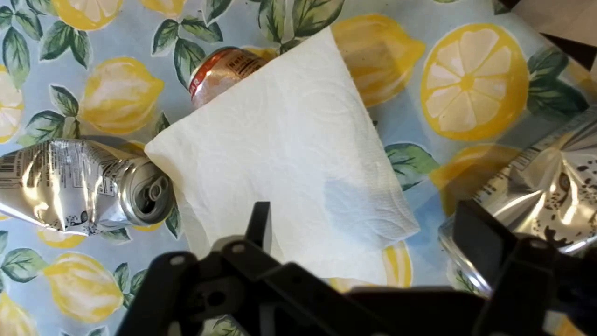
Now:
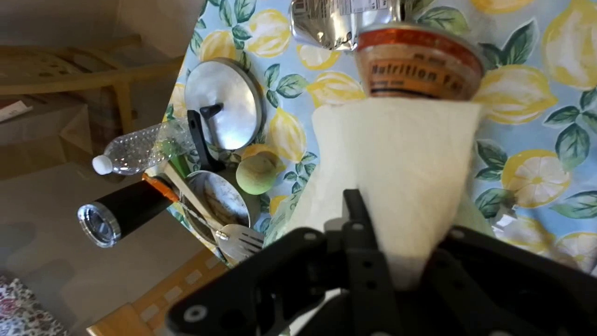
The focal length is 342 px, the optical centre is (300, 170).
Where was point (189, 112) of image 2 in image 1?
out of view
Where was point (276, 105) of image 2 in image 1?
[1, 289]
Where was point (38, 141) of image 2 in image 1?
out of view
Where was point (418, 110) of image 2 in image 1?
out of view
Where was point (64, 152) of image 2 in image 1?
out of view
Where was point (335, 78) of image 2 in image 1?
[81, 262]
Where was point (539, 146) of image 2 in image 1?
out of view
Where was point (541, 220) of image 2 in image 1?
out of view
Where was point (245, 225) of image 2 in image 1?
out of view
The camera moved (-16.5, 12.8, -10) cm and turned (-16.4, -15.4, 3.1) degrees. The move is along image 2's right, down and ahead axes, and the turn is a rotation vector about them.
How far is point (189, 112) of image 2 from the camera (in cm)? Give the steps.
Same point in image 1: out of view, so can't triangulate
Depth: about 58.5 cm
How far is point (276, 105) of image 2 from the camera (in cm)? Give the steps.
Same point in image 1: (1, 289)
Lens distortion: small
With the camera's turn undone = (1, 289) rotated by (16.4, 15.4, -3.1) degrees = (148, 186)
Shift in x = 148 - 276 = -128 px
Pixels from centre = 148 - 300 = -152 px
Depth = (focal length * move right - pixels from centre * move ahead) / shift = (342 * (-16.5) - (-152) * (-10)) / (-128) = (-5643 - 1520) / (-128) = -7163 / (-128) = 56.0 cm
